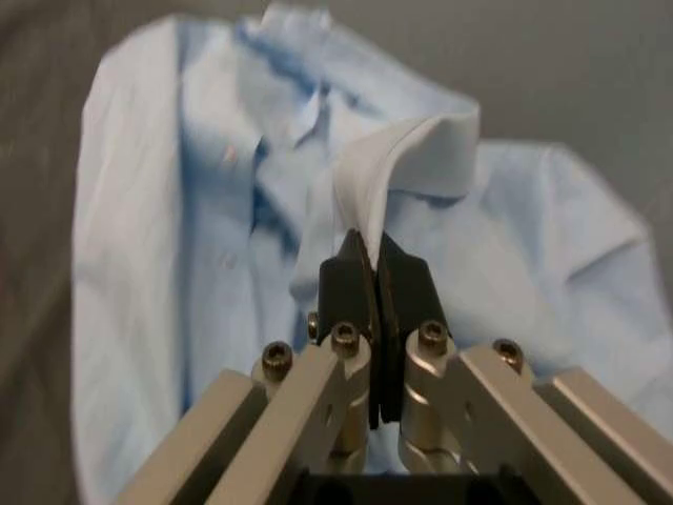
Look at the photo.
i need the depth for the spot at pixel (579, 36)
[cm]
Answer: Approximately 37.3cm.
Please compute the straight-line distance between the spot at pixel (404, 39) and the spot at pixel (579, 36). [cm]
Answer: Approximately 19.1cm.
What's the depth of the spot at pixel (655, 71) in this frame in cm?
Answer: Approximately 36.6cm.
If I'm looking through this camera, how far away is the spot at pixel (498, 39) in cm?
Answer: Approximately 38.8cm.
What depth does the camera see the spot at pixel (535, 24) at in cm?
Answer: Approximately 38.0cm.
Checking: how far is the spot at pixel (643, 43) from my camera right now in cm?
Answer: Approximately 36.1cm.
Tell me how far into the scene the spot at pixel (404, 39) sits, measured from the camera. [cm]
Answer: Approximately 41.1cm.
